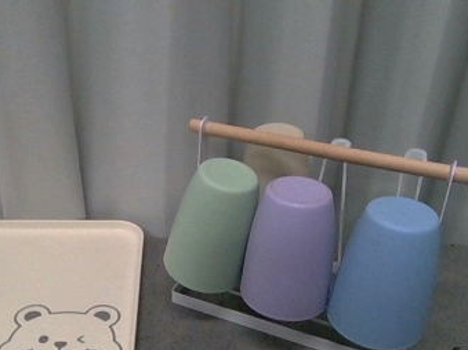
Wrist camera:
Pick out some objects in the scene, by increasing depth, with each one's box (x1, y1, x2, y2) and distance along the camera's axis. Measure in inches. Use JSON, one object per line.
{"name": "purple cup", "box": [240, 176, 335, 321], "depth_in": 17.2}
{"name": "green cup", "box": [163, 158, 258, 294], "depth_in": 18.9}
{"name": "beige cup", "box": [243, 123, 309, 194], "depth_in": 21.3}

